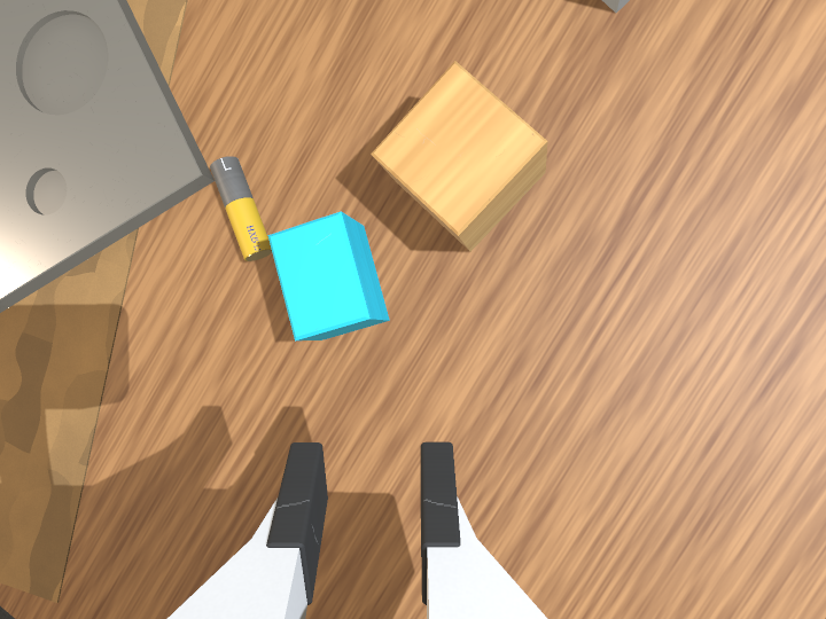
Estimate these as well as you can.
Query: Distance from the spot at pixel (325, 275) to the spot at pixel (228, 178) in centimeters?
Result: 8.0
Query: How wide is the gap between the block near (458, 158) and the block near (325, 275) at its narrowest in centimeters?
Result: 2.5
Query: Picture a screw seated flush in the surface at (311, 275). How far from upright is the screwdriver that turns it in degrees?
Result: 0
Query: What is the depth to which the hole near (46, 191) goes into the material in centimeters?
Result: 0.5
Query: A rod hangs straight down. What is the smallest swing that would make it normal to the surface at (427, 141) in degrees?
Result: 0
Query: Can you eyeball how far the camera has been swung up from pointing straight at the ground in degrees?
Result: 11
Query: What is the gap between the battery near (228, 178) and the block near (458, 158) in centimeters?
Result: 6.7
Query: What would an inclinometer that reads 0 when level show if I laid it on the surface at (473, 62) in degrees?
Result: 0
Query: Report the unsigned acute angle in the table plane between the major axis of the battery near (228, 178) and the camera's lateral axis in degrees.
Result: 68
